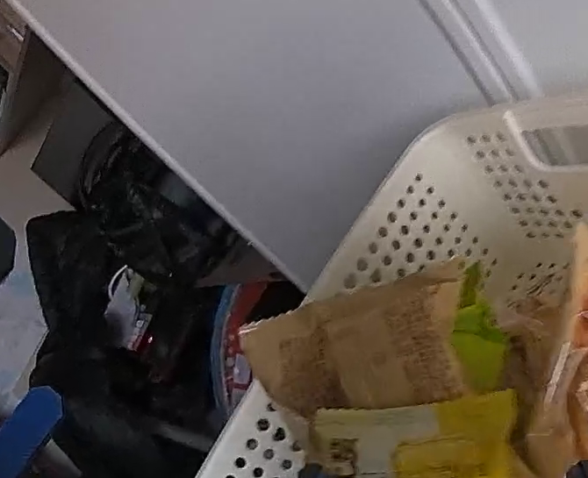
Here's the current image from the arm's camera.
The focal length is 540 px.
Q: distance camera point [93, 297]
A) 52.7 cm
B) 166.6 cm
C) 113.6 cm
D) 77.4 cm
A: B) 166.6 cm
Q: Any idea how far point [93, 297] is from point [100, 452]?
A) 70.6 cm
B) 33.7 cm
C) 147.8 cm
A: A) 70.6 cm
Q: From the camera's point of view, how much farther is point [58, 179] than point [326, 188]?
A) 70.4 cm
B) 110.4 cm
A: B) 110.4 cm
Q: Estimate the distance from the camera to point [560, 345].
A) 7.8 cm
B) 3.9 cm
C) 15.6 cm
D) 1.9 cm
A: C) 15.6 cm
